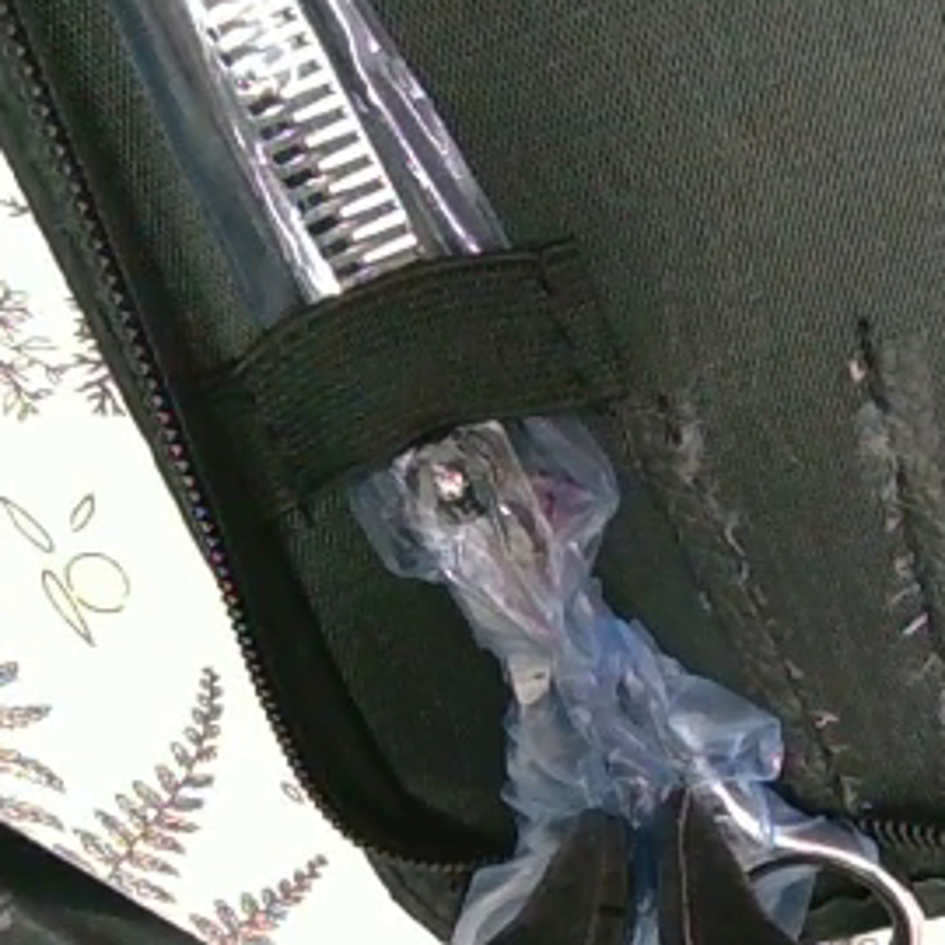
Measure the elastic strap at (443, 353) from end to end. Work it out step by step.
Physical span ~ 4.0 cm
Opposite edges: (217, 422), (599, 306)
Span in the image = sqrt((599 - 217)**2 + (422 - 306)**2) = 399 px
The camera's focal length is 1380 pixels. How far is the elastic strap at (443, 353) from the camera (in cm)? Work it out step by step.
Distance from the camera = focal length * physical span / span in the image = 1380 * 4.0 / 399 = 13.8 cm
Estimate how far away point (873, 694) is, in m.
0.154
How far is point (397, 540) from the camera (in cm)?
14.2
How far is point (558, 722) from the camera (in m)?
0.146
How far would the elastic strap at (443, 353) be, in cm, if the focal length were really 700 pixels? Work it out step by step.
Distance from the camera = focal length * physical span / span in the image = 700 * 4.0 / 399 = 7.0 cm
